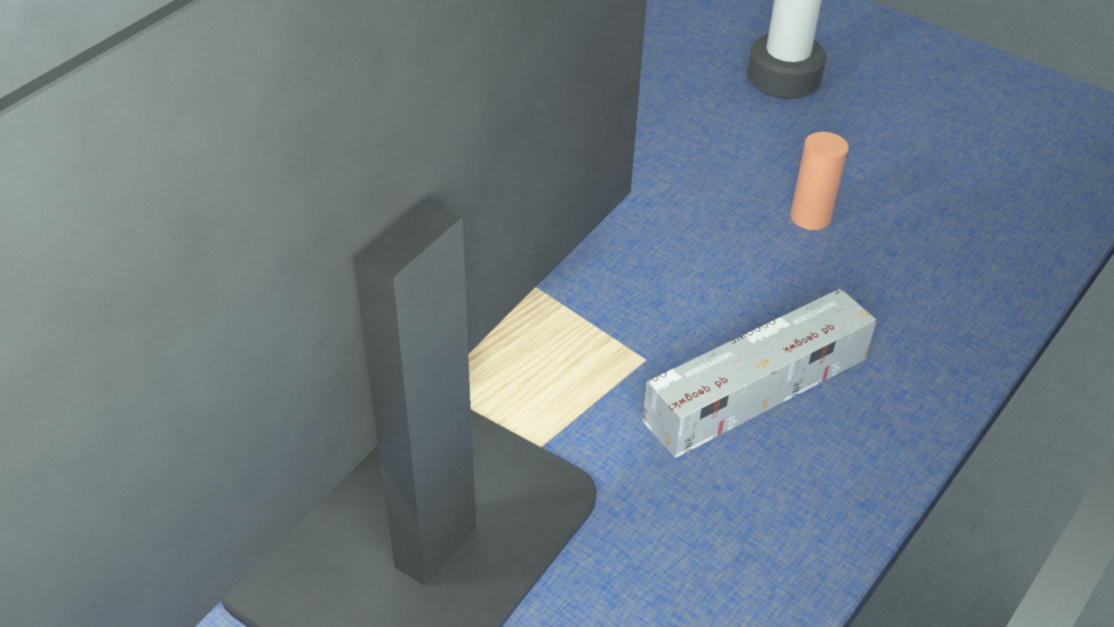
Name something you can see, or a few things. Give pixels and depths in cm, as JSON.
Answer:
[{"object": "cylinder", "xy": [818, 180], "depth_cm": 100.2}]

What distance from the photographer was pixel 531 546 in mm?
789

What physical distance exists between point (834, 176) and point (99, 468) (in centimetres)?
68.1

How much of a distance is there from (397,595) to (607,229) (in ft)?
1.304

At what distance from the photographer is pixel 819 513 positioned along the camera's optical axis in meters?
0.826

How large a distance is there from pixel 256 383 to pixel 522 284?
0.242 m

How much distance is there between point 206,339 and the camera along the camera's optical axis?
1.698 feet

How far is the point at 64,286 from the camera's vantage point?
436mm

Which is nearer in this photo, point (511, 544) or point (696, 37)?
point (511, 544)

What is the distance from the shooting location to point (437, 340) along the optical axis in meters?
0.641

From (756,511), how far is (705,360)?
0.113 m

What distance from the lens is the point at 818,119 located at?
1155 mm

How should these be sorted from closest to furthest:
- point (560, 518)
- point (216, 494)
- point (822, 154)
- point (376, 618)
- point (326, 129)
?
point (326, 129) → point (216, 494) → point (376, 618) → point (560, 518) → point (822, 154)

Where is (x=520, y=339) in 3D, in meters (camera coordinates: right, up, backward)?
(-0.028, -0.020, -0.937)

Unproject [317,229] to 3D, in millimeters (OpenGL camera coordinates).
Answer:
(-111, 39, -553)

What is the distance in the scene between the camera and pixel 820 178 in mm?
999

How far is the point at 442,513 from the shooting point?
29.22 inches

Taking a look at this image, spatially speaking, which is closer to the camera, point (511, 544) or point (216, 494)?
point (216, 494)
